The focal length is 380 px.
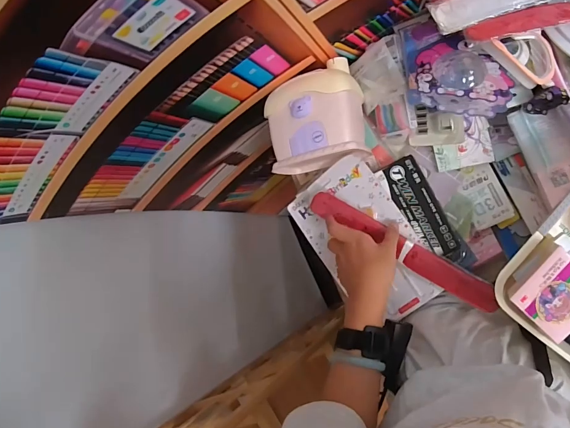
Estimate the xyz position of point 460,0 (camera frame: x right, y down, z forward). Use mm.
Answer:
(184, -264, 366)

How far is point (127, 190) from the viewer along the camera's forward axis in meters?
0.641

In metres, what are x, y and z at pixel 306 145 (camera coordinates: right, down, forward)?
(0.026, -0.090, 0.498)

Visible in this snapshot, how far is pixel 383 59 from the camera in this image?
19.10 inches

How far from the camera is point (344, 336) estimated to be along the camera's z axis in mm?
380

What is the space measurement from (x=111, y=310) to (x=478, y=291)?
1.995 ft

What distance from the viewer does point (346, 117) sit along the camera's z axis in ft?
1.573

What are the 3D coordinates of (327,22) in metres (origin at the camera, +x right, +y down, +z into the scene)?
(0.036, -0.244, 0.440)

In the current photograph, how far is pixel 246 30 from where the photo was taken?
15.79 inches

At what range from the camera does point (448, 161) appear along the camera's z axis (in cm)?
48.5

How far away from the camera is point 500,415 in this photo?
0.206 m

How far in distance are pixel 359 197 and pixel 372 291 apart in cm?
16.1

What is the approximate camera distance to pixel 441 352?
39.2 cm

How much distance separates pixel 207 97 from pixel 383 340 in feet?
1.273

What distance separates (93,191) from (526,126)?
0.656 metres

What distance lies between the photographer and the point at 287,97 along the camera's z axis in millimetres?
513

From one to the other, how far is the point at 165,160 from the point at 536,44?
575 millimetres

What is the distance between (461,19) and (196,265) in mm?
721
